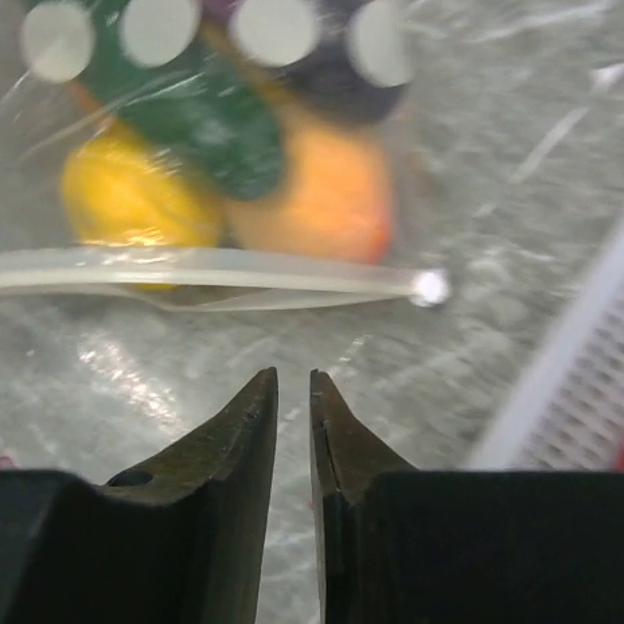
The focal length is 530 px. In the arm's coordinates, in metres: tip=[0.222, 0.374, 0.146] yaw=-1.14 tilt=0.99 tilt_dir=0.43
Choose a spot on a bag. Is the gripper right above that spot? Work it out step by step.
Bag: pixel (172, 153)
Spot straight below the gripper: (305, 382)
Offset right in the picture ≈ -0.049 m
Offset up in the picture ≈ 0.090 m
Picture right, in the arm's axes = (cos(yaw), sin(yaw)) = (cos(-1.14), sin(-1.14)) = (0.418, -0.909)
Picture up, in the arm's axes = (-sin(yaw), cos(yaw)) = (0.909, 0.418)
Move = offset right × picture right + offset up × picture up = -0.049 × (0.418, -0.909) + 0.090 × (0.909, 0.418) = (0.061, 0.082) m
New position = tip + move = (0.222, 0.374) + (0.061, 0.082) = (0.283, 0.456) m
Length of the move = √(0.061² + 0.082²) = 0.102 m
Lined up (within 0.02 m)? 0.102 ≥ 0.02, so no
